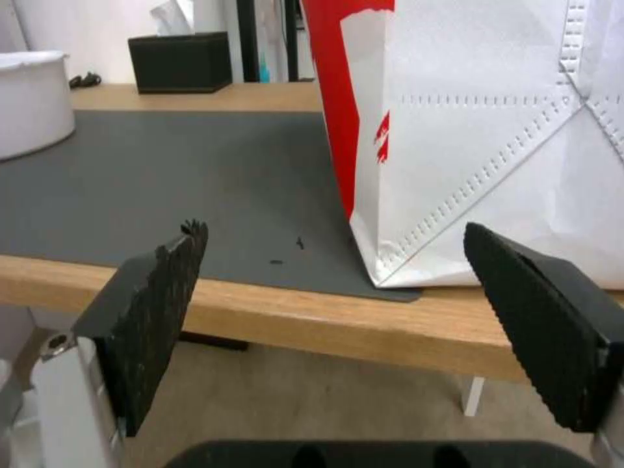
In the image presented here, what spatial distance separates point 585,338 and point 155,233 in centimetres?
31.1

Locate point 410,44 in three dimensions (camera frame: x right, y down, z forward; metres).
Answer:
(0.056, -0.081, 0.181)

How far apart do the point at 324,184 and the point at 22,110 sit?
1.443ft

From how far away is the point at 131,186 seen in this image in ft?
1.257

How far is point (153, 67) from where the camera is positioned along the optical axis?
0.752 meters

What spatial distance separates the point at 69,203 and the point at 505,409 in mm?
1262

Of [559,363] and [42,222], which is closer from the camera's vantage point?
[559,363]

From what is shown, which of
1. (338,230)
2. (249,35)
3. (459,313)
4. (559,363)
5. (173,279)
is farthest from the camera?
(249,35)

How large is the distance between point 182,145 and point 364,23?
36.9cm

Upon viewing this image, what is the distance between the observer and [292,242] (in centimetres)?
27.7

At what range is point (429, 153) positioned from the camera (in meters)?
0.193

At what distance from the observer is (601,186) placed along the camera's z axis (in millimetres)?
181

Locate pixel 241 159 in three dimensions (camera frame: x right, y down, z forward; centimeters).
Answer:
(-9.5, -7.3, 42.2)

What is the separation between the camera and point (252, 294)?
0.232m

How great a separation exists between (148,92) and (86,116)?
172mm

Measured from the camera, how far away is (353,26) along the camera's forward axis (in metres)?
0.197

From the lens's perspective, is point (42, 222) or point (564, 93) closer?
point (564, 93)

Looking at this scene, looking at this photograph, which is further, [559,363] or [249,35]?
[249,35]

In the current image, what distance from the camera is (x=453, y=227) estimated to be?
0.202m

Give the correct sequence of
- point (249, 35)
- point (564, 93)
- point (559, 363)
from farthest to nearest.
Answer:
point (249, 35), point (564, 93), point (559, 363)

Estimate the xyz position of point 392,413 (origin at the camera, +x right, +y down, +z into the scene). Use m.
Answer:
(0.274, 0.462, 1.074)

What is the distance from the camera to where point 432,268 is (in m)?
0.212

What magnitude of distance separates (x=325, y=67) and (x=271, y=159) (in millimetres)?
202
